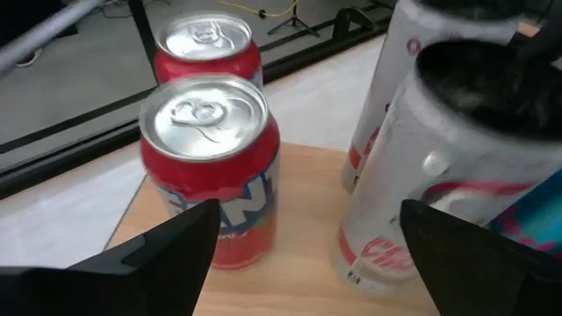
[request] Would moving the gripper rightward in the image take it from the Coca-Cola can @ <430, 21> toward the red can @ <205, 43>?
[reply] no
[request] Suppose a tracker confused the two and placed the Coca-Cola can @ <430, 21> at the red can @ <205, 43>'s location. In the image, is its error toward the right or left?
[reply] left
